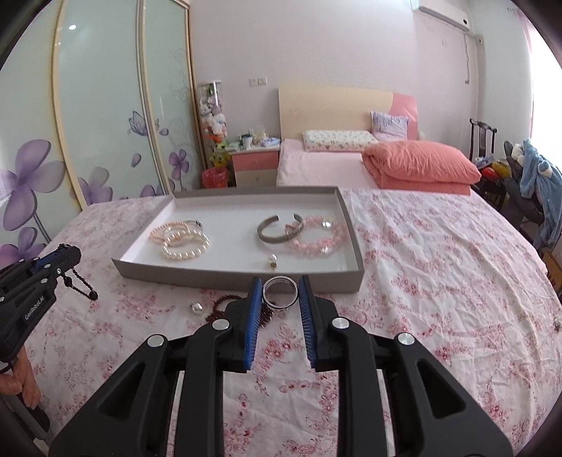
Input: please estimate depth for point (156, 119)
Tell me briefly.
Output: Along the camera's viewing axis, point (156, 119) is 133 centimetres out.
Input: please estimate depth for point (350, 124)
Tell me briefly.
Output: Along the camera's viewing axis, point (350, 124) is 193 centimetres out.
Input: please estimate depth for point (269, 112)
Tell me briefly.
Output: Along the camera's viewing axis, point (269, 112) is 199 centimetres out.
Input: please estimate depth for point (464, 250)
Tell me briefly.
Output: Along the camera's viewing axis, point (464, 250) is 25 centimetres out.
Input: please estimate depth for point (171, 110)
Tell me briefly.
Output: Along the camera's viewing axis, point (171, 110) is 151 centimetres out.
